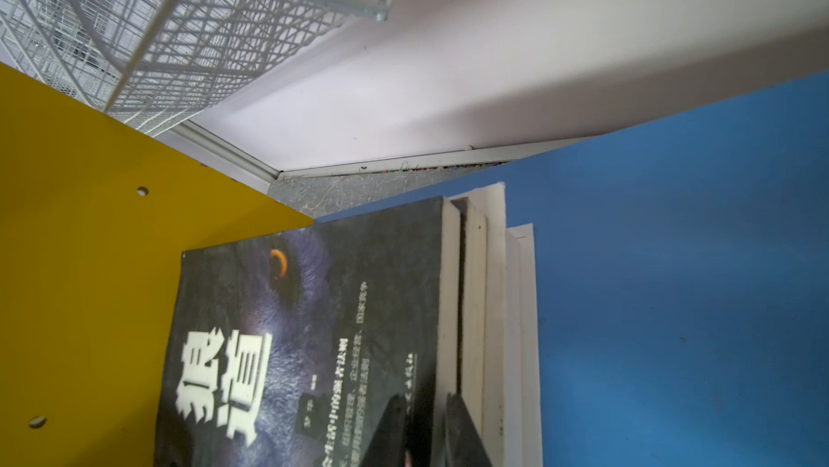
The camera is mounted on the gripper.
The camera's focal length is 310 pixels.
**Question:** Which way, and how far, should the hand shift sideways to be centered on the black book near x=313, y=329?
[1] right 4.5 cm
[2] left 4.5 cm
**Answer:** [2]

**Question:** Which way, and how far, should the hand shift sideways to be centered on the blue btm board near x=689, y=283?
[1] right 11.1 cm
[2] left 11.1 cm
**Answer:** [1]

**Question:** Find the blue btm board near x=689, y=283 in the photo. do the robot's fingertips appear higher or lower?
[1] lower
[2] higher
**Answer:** [1]

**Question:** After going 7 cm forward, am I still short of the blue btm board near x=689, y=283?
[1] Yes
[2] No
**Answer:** [2]

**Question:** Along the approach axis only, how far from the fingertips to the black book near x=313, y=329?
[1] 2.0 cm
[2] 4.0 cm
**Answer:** [2]

